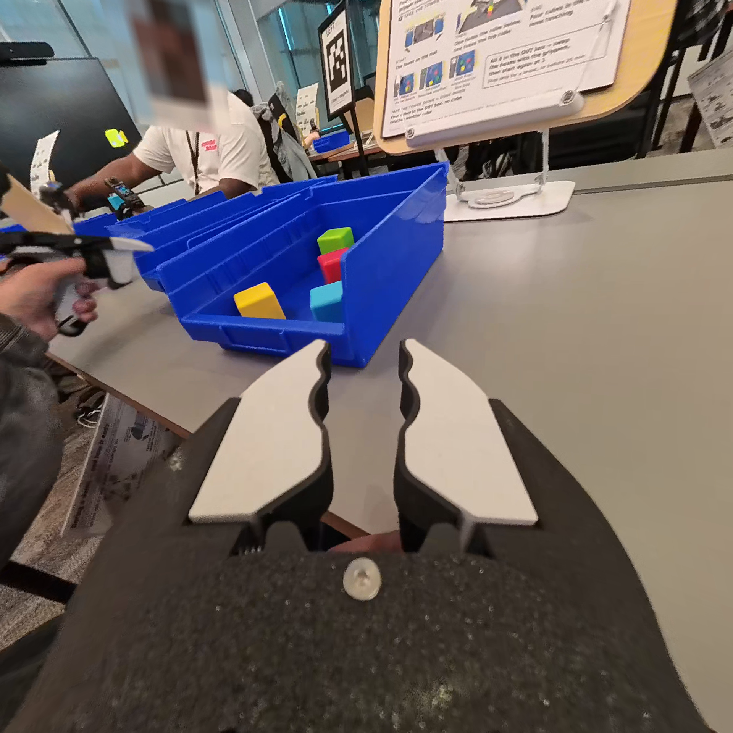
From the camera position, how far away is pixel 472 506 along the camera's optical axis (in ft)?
0.210

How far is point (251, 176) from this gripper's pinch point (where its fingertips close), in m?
1.383

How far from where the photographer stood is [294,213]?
1.451 feet

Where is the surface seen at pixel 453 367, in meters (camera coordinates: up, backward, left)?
(0.000, -0.107, -0.030)

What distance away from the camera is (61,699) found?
4.1 centimetres

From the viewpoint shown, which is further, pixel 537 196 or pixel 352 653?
pixel 537 196

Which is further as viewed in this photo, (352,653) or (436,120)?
(436,120)

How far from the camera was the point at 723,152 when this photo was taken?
47.3cm

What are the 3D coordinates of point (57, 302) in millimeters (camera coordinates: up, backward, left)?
(80, -383, 385)

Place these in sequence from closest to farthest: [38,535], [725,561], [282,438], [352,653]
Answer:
[352,653] → [282,438] → [725,561] → [38,535]

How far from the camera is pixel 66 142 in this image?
9.267ft

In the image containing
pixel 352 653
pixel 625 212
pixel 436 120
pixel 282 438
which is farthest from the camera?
pixel 436 120

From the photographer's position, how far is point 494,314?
0.940 feet

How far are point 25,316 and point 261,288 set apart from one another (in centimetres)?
27.1

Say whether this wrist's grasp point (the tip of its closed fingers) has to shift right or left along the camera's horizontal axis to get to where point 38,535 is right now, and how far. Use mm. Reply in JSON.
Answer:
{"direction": "left", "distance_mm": 1175}

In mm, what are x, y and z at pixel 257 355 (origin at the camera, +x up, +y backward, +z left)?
(12, -327, 116)

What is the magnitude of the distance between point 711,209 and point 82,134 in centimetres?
448.3

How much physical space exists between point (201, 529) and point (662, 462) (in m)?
0.207

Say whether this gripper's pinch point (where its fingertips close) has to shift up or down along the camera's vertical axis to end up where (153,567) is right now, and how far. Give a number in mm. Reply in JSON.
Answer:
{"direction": "down", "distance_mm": 45}

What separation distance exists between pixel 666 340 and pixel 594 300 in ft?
0.222

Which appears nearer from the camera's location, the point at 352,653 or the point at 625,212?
the point at 352,653

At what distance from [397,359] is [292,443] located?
19.8cm

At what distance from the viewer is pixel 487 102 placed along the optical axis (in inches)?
15.41

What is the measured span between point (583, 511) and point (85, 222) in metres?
1.811

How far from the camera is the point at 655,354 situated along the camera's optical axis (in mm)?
209

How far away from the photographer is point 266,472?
2.78 inches

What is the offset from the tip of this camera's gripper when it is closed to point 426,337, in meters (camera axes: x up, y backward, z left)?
(0.017, -0.141, -0.056)
